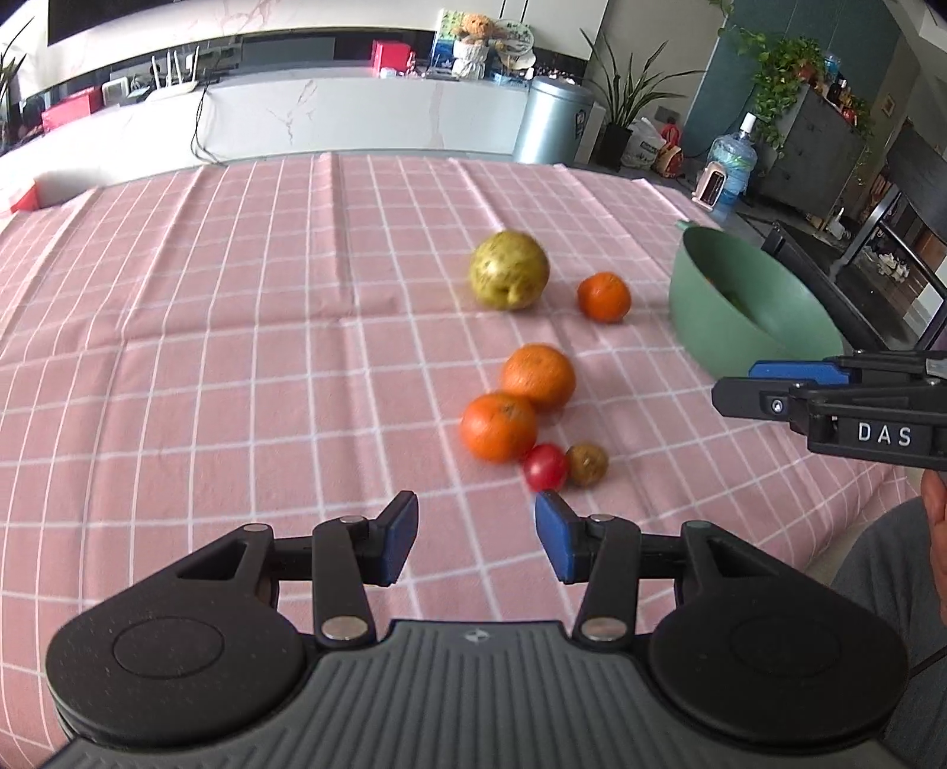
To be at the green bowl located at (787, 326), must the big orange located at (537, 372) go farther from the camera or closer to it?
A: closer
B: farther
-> B
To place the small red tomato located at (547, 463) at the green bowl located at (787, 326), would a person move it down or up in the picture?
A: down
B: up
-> B
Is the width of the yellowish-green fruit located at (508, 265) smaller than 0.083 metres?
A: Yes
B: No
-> A
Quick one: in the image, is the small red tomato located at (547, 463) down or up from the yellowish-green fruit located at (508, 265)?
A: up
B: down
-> B
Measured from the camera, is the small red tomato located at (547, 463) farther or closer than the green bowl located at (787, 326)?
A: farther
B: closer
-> B
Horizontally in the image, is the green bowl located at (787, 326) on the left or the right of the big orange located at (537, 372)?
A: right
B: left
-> A
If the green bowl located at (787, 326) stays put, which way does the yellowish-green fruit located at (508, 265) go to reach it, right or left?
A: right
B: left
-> A
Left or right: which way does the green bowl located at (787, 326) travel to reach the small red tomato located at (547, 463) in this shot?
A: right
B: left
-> B
